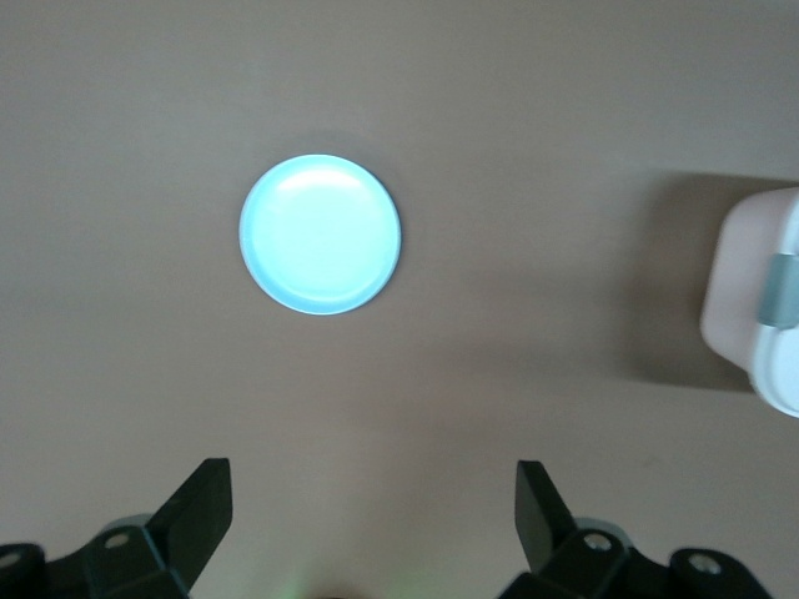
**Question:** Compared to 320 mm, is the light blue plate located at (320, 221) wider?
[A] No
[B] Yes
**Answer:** [A]

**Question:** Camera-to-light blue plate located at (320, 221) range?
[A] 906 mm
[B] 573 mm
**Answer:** [B]

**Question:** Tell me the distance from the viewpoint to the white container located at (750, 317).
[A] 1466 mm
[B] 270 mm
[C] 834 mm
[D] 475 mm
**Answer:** [D]

